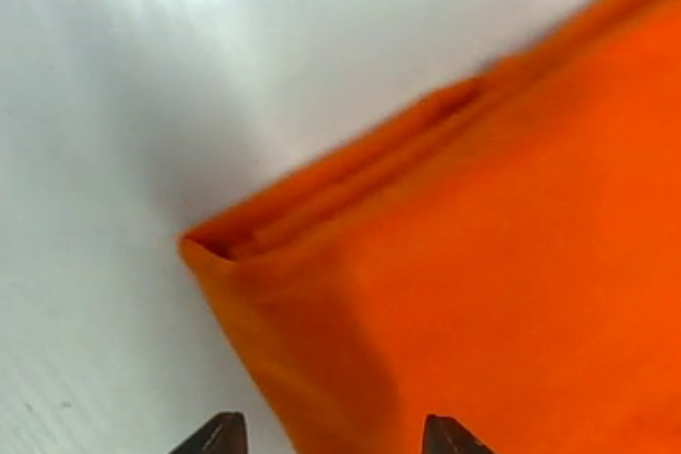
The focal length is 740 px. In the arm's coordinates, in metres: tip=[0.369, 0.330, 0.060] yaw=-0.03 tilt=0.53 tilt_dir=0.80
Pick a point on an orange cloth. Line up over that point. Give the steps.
Orange cloth: pixel (605, 255)
Where the gripper would land: (287, 358)
Gap right in the image ~ 0.087 m
Gap up in the image ~ 0.014 m
Image right, in the arm's axes = (cos(yaw), sin(yaw)) = (cos(-0.03), sin(-0.03)) = (1.000, -0.030)
Image up, in the arm's axes = (-sin(yaw), cos(yaw)) = (0.030, 1.000)
Move = gap right * image right + gap up * image up = 0.087 * (1.000, -0.030) + 0.014 * (0.030, 1.000) = (0.087, 0.011) m
Target = tip + move = (0.369, 0.330) + (0.087, 0.011) = (0.456, 0.341) m
Distance to move = sqrt(0.087**2 + 0.011**2) = 0.088 m
Lined up to begin with (within 0.02 m)? 0.088 >= 0.02, so no
